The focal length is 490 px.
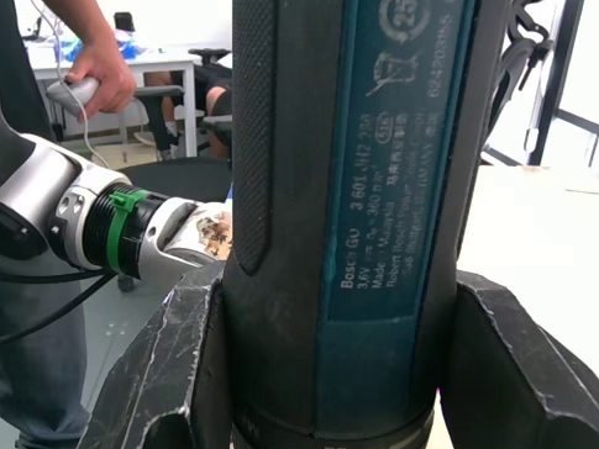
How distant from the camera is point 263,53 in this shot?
0.197 feet

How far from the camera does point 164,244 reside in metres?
0.279

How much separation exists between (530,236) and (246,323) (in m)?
0.474

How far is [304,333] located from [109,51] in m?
0.680

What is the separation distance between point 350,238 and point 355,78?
0.020m

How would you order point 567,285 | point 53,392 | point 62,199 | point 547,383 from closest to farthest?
1. point 547,383
2. point 62,199
3. point 567,285
4. point 53,392

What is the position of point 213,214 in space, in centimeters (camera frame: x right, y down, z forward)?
(-5.0, -0.6, 28.4)

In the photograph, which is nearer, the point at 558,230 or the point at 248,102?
the point at 248,102

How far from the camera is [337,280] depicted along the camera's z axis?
0.065m

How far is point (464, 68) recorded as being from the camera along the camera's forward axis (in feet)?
0.195

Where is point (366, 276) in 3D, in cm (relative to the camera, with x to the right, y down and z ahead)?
(0.9, 0.7, 6.5)

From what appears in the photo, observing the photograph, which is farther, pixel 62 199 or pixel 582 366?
pixel 62 199

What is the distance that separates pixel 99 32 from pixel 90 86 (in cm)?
9.0

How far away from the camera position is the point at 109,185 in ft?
0.987

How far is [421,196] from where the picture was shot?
0.063m

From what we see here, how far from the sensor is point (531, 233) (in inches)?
19.25

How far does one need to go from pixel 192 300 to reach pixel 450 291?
3.9 centimetres

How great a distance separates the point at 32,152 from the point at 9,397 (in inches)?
28.35

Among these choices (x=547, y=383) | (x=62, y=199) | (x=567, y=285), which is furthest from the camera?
(x=567, y=285)

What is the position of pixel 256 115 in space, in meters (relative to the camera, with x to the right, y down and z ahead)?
(-0.005, -0.014, 0.062)

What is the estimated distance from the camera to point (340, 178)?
60 millimetres

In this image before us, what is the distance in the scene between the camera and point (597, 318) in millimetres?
360

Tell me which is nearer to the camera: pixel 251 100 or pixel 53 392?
pixel 251 100
